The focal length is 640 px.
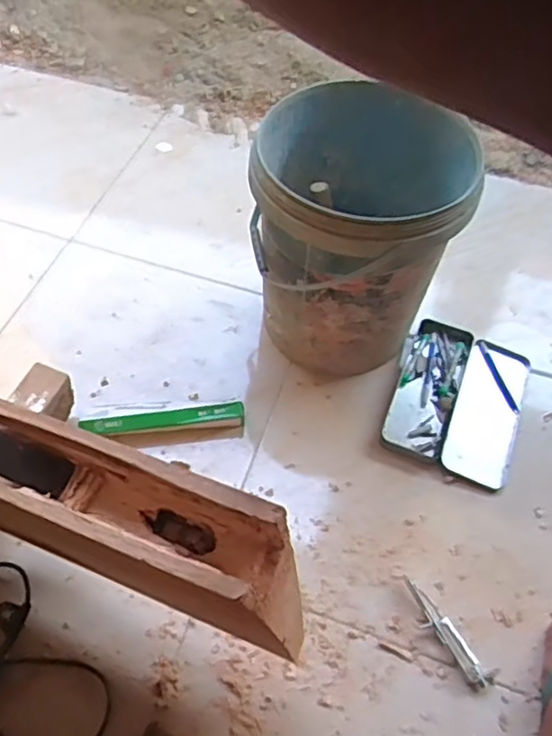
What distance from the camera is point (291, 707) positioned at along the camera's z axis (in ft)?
2.685

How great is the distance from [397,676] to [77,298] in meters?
0.793

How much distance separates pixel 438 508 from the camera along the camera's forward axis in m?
0.966

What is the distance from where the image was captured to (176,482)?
246 millimetres

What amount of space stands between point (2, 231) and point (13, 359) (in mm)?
319

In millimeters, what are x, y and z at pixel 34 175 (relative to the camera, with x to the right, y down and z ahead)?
(-520, -416, 1339)

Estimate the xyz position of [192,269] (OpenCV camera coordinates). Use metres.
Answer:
(-0.162, -0.190, 1.224)

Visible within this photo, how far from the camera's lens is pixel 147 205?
1320 mm

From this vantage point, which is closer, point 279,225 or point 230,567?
point 230,567

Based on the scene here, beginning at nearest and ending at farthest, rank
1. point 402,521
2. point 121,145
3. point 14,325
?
point 402,521
point 14,325
point 121,145

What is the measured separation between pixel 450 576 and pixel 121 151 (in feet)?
3.563

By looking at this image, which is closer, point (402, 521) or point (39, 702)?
point (39, 702)

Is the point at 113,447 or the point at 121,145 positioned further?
the point at 121,145

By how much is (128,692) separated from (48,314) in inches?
24.85

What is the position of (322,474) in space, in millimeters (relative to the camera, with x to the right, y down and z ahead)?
(70, 161, 1003)

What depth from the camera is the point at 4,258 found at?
1.202 meters

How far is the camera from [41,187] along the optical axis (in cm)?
131.8

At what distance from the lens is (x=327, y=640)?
865 millimetres

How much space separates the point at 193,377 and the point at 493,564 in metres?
0.533

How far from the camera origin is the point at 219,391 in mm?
1065

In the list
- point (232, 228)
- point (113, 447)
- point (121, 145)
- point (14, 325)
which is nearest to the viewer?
point (113, 447)

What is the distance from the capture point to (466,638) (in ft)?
2.858

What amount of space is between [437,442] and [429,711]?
1.206ft
